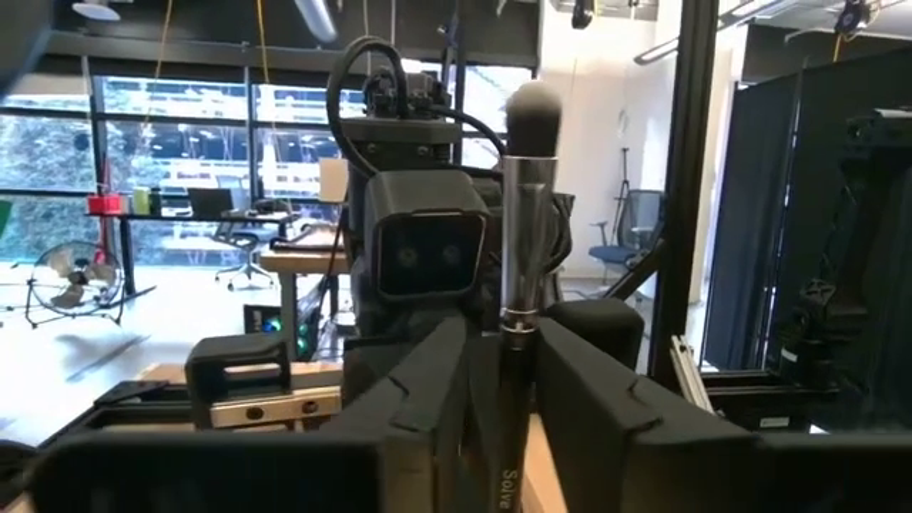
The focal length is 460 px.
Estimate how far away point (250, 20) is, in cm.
384.8
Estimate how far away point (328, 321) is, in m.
2.730
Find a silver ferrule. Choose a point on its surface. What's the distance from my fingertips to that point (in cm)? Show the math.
Where the fingertips would meet: pixel (501, 341), depth ≈ 11.0 cm
Silver ferrule: pixel (530, 173), depth ≈ 9.0 cm
Forward = object depth - fingertip depth = 9.0 - 11.0 = -2.0 cm
Right of the fingertips ≈ 0.4 cm
Down from the fingertips ≈ -3.6 cm
Total distance = √(forward² + right² + down²) = √((-2.0)² + 0.4² + (-3.6)²) = 4.1 cm
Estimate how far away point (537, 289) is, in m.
0.100
